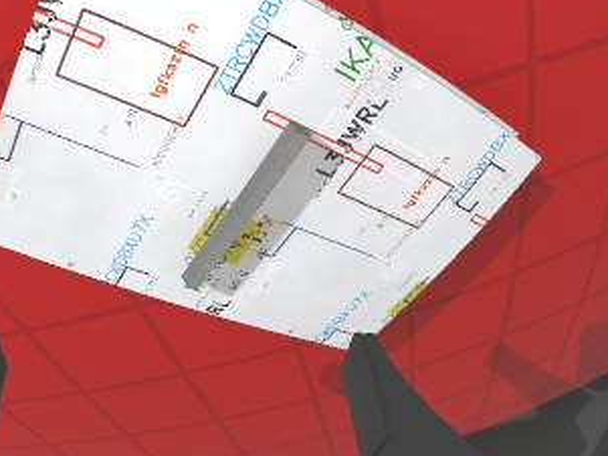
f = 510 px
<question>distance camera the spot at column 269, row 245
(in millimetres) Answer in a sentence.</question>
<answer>The estimated depth of the spot at column 269, row 245 from the camera is 176 mm.</answer>
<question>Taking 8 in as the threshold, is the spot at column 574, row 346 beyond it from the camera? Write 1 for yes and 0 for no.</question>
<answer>1</answer>
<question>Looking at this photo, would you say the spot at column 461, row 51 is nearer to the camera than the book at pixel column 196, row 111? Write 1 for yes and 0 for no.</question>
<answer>0</answer>
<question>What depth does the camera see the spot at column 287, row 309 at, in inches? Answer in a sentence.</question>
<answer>The spot at column 287, row 309 lies at roughly 8.0 in from the camera.</answer>
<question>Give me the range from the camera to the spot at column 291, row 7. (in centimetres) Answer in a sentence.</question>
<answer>The spot at column 291, row 7 sits 12.3 cm from the camera.</answer>
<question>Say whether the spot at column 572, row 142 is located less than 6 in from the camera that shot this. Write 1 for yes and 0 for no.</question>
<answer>0</answer>
